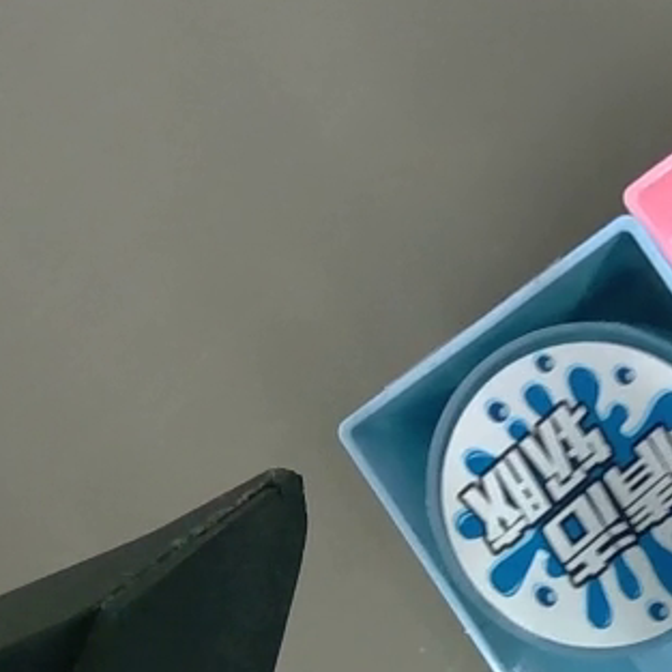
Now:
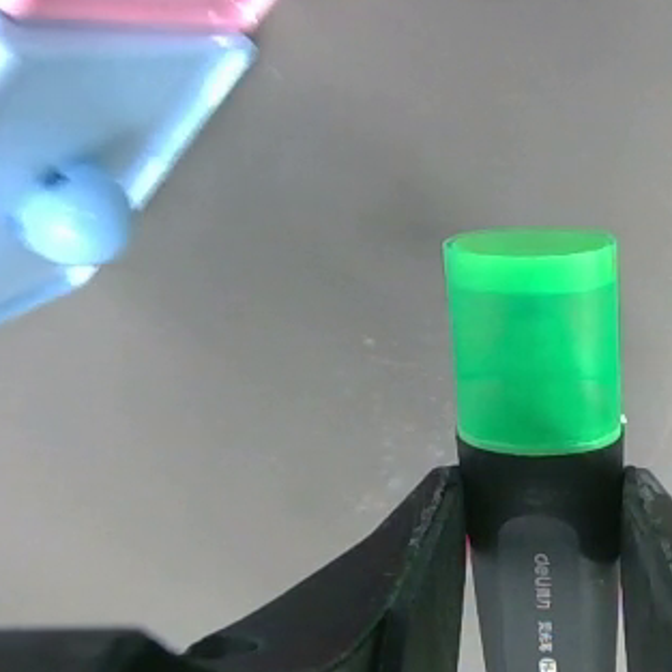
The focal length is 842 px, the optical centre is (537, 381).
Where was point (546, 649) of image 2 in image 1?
out of view
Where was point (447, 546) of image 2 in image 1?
on the gripper
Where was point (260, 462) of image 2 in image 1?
out of view
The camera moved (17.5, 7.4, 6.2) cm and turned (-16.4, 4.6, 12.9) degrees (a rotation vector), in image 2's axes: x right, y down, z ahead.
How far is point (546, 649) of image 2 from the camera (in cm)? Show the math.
Match in image 1: out of view, so can't triangulate
Estimated depth ≈ 14.3 cm
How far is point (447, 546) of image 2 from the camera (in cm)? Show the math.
Match in image 1: it moves with the camera, so can't triangulate
Estimated depth ≈ 11.6 cm
